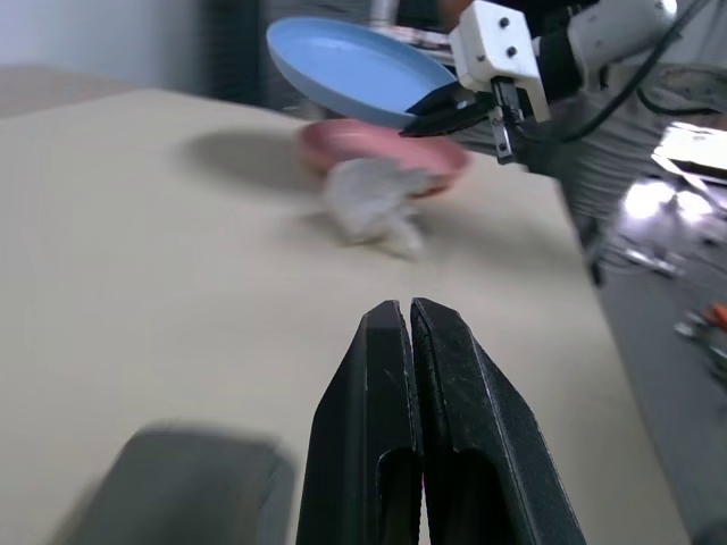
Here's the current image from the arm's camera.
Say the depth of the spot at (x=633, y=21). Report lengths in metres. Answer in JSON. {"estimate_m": 0.287}
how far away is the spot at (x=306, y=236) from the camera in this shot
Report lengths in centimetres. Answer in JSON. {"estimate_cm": 33.4}
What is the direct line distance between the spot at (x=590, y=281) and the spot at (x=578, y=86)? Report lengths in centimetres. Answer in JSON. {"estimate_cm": 14.3}
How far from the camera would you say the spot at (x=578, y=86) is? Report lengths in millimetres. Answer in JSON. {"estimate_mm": 312}
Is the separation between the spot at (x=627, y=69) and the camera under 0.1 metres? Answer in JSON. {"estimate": false}
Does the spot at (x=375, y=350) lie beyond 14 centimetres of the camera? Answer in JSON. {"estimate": false}
